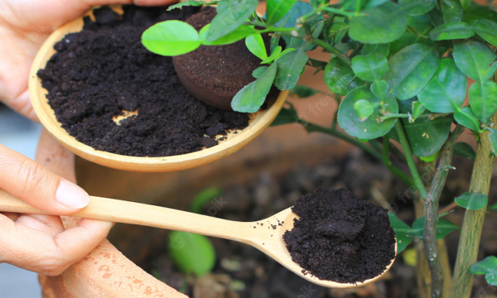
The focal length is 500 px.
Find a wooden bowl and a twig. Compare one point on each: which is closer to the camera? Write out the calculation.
Wooden bowl: pixel (138, 161), depth ≈ 28.0 cm
Twig: pixel (410, 159), depth ≈ 25.0 cm
Compare the depths: 25.0 < 28.0
Closer to the camera: twig
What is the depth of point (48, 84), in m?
0.32
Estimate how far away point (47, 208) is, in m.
0.26
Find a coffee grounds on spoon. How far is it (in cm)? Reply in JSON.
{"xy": [340, 237], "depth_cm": 26.5}
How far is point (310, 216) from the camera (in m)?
0.29
